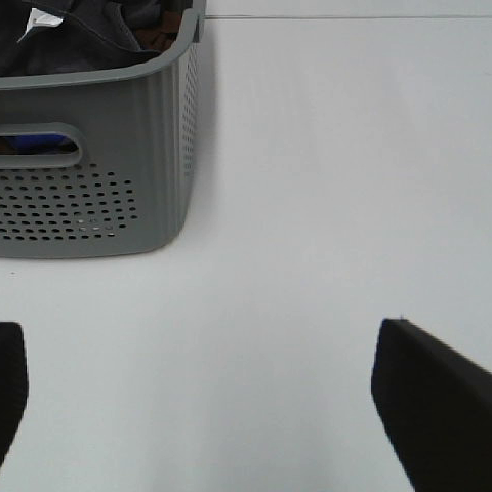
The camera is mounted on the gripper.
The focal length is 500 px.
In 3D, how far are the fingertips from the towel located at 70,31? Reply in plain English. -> Around 37.9 centimetres to the towel located at 70,31.
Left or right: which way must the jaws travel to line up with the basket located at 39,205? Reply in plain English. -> It's left for the basket located at 39,205.
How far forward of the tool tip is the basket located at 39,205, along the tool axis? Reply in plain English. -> The basket located at 39,205 is 24.9 centimetres ahead.
